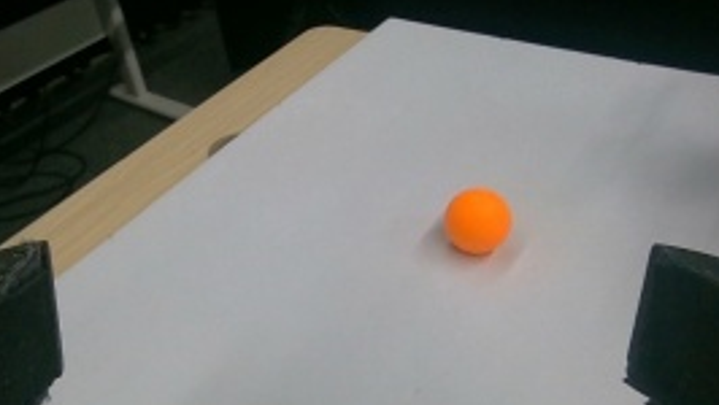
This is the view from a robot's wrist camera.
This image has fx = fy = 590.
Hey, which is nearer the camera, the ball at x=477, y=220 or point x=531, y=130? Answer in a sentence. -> Of the ball at x=477, y=220 and point x=531, y=130, the lower depth value goes to the ball at x=477, y=220.
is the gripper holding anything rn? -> nothing, jaws are open
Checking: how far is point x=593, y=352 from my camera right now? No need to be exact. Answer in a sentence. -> Measured from the camera, point x=593, y=352 is 33 cm away.
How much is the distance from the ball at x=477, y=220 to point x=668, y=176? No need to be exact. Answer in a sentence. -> Point x=668, y=176 lies at a distance from the ball at x=477, y=220 of about 16 cm.
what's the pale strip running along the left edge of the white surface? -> It's the light wood-look edge of a table.
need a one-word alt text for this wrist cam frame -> Ball
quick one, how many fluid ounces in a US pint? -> A US pint is 16 US fluid ounces.
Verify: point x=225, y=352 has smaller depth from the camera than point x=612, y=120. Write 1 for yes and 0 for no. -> 1
